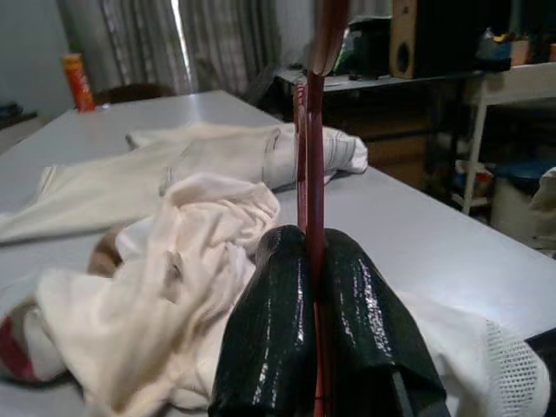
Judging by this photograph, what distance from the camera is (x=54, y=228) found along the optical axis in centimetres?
38.5

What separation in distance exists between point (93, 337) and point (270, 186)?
286mm

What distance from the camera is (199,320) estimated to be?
20.6cm

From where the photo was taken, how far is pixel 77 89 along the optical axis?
4.002 feet

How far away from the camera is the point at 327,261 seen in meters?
0.08

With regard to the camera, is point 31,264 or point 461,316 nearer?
point 461,316

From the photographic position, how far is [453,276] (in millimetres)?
274

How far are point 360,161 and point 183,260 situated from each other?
1.127 feet

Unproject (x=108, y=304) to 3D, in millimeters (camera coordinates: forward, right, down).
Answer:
(199, -99, 55)

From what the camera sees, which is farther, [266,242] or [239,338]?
[266,242]

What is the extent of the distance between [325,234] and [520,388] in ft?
0.49

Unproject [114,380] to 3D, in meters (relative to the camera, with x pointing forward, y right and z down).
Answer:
(0.169, -0.082, 0.083)

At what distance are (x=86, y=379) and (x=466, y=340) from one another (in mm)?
189

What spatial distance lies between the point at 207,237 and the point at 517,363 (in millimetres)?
194

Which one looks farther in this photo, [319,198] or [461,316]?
[461,316]

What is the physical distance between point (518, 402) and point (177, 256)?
194 mm

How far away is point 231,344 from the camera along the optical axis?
62 millimetres

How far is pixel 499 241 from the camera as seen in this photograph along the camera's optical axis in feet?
1.02

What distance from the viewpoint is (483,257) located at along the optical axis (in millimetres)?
295

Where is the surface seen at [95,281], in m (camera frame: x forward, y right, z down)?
(0.218, -0.117, 0.046)

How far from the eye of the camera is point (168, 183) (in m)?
0.44

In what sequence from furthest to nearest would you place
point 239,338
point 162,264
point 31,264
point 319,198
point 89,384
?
point 31,264 → point 162,264 → point 89,384 → point 319,198 → point 239,338

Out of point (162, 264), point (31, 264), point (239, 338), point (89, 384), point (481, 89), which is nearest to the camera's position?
point (239, 338)
